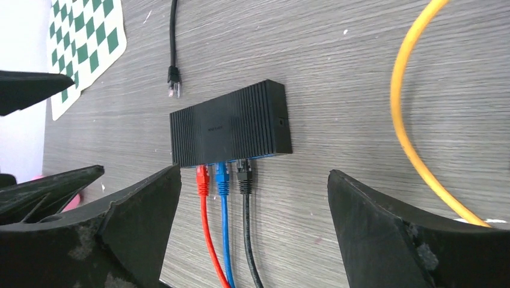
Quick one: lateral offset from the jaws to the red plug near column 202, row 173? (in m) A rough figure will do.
0.06 left
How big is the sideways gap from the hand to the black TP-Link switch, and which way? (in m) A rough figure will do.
0.02 left
